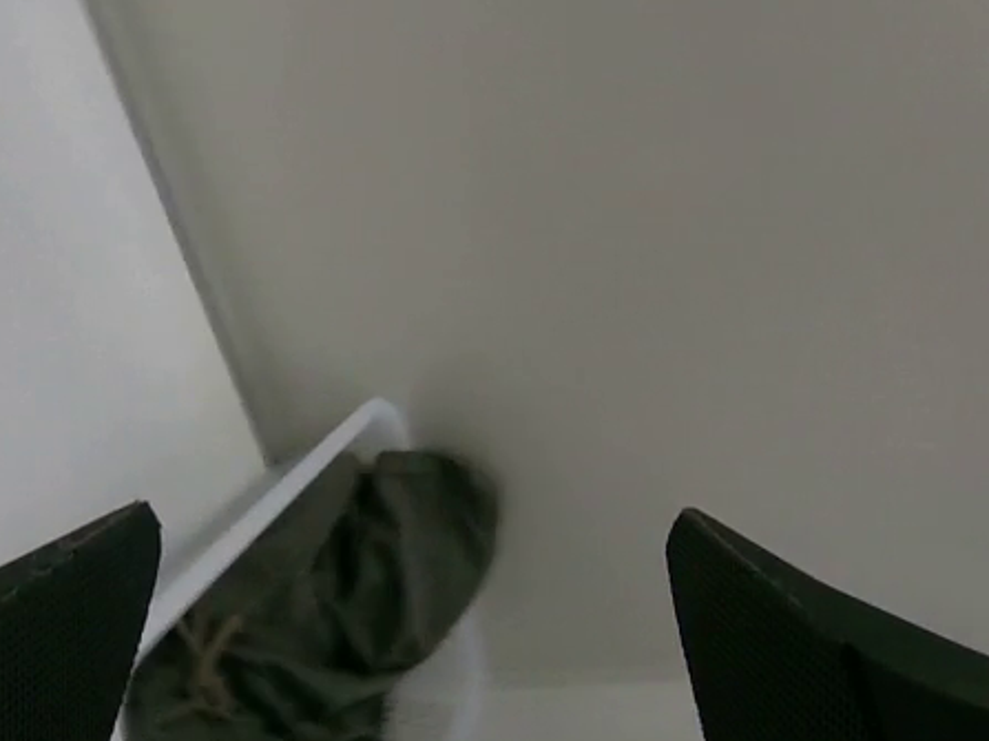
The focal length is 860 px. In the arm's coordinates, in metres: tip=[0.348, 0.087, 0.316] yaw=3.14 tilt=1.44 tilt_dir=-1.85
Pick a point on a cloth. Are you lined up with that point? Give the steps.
Cloth: at (255, 724)
Going straight down, the gripper lands: left of the image
Offset right in the image ≈ 0.280 m
Offset up in the image ≈ -0.012 m
Image right, in the arm's axes = (cos(yaw), sin(yaw)) = (cos(3.14), sin(3.14)) = (-1.000, 0.002)
Image up, in the arm's axes = (-sin(yaw), cos(yaw)) = (-0.002, -1.000)
Move = offset right · image right + offset up · image up = 0.280 · (-1.000, 0.002) + (-0.012) · (-0.002, -1.000) = (-0.280, 0.013) m
Goal = tip + move = (0.348, 0.087) + (-0.280, 0.013) = (0.068, 0.100) m
Length of the move = √((-0.280)² + 0.013²) = 0.280 m
Lined up (within 0.02 m)? 0.280 ≥ 0.02, so no
